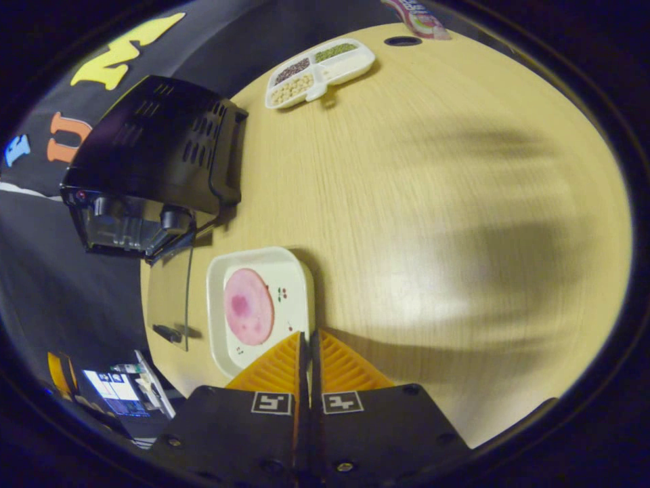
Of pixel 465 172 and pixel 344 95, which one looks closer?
pixel 465 172

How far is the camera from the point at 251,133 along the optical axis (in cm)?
24.2

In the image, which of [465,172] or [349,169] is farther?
[349,169]

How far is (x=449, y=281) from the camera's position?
0.107 metres

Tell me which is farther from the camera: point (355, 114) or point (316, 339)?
point (355, 114)

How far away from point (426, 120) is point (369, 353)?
0.624ft

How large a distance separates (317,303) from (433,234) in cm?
9.5

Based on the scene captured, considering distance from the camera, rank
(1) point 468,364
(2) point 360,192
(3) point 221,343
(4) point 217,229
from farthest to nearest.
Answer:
1. (4) point 217,229
2. (3) point 221,343
3. (2) point 360,192
4. (1) point 468,364

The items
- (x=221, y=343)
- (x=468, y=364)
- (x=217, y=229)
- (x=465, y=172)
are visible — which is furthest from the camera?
(x=217, y=229)

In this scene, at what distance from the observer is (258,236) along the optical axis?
197 mm

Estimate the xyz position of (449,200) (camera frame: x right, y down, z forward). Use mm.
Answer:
(75, -29, 113)

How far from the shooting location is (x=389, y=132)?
0.138 m

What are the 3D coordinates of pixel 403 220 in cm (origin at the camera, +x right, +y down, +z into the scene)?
(4.9, -1.6, 12.8)

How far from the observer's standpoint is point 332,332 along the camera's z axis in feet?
0.464

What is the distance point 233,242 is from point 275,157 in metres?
0.112

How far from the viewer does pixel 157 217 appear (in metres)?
0.170

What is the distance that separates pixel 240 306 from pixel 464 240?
0.194m

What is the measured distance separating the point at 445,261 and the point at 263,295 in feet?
0.461

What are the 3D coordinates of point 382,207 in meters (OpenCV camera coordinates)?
(0.037, -0.027, 0.136)

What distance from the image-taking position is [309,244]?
0.164m

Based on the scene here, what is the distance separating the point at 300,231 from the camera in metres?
0.170

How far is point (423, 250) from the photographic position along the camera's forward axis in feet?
0.388

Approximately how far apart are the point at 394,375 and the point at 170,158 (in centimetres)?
27.0
